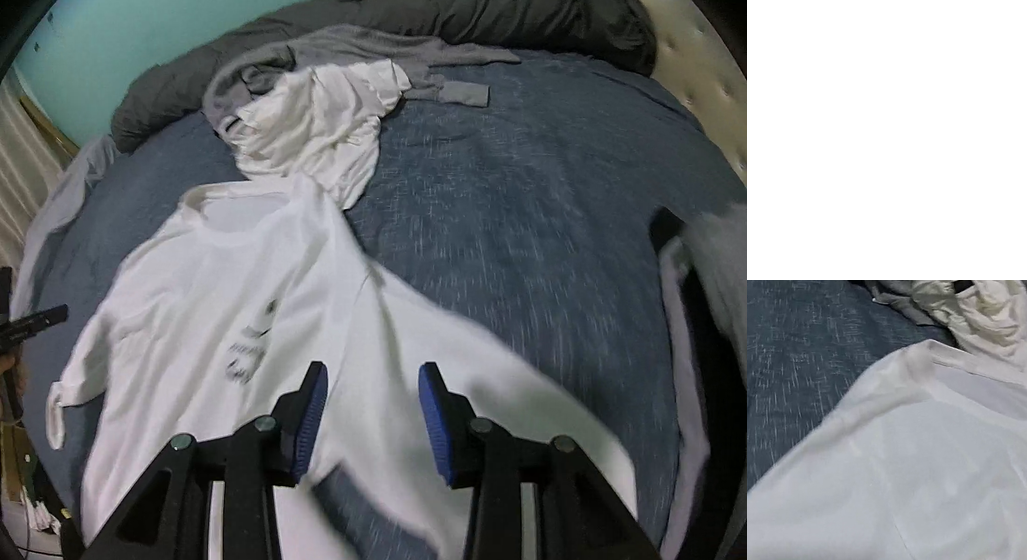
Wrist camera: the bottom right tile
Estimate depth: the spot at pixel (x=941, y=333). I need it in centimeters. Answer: 41.7 cm, roughly.
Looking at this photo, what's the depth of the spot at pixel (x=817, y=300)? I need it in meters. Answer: I'd estimate 0.374 m.
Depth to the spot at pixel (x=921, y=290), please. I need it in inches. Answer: Depth: 15.2 in.
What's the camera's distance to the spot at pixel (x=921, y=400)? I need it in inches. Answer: 11.9 in.
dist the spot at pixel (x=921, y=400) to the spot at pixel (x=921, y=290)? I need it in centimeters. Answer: approx 16.8 cm
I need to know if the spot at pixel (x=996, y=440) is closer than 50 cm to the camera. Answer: Yes
